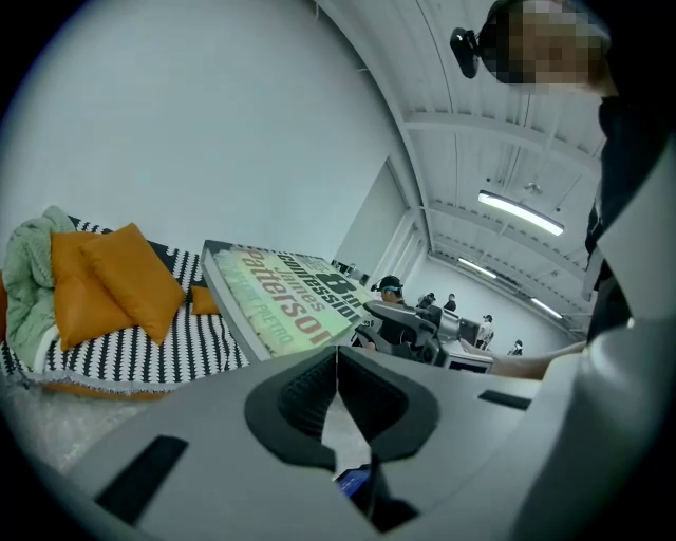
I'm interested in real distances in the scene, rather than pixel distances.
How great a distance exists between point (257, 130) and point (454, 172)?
104.84 inches

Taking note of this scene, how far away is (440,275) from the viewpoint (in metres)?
4.533

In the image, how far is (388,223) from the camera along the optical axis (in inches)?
113.14

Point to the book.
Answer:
(280, 296)

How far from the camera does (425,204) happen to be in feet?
9.745

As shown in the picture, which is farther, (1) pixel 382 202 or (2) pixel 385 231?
(2) pixel 385 231

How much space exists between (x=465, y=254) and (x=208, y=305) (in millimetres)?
5451

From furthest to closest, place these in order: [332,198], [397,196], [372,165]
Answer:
[397,196], [372,165], [332,198]

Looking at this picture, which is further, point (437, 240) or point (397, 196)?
point (437, 240)

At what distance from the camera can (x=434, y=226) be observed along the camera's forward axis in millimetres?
4026

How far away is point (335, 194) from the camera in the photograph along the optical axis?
1456 millimetres

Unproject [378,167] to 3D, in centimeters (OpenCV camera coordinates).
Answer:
(48.1, -124.9, 173.8)

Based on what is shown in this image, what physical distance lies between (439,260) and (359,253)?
3.541m

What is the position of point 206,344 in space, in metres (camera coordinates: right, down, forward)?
(-0.638, 0.367, 0.589)

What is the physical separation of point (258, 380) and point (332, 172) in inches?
61.35

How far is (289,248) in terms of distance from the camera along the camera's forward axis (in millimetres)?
1346

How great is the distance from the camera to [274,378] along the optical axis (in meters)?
0.064

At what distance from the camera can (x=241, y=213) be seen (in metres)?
0.937
